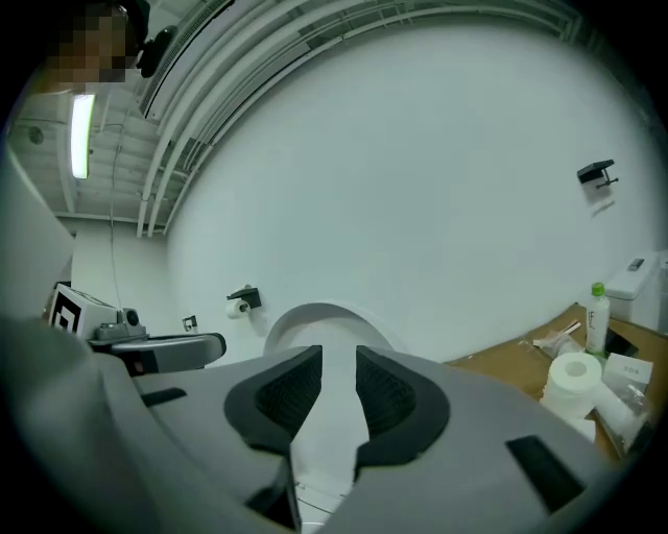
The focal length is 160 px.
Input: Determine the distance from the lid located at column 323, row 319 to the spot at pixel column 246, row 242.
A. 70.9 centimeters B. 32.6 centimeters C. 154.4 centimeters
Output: A
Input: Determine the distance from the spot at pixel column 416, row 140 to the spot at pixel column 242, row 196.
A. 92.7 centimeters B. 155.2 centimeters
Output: A
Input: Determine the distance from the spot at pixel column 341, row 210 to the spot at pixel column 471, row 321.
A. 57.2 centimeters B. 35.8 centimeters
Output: A
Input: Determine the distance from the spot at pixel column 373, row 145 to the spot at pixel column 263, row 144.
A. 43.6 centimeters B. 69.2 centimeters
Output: B
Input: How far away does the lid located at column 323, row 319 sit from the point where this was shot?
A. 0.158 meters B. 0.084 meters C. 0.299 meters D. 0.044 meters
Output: C
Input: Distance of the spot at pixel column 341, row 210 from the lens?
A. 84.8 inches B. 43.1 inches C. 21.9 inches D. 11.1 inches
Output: C
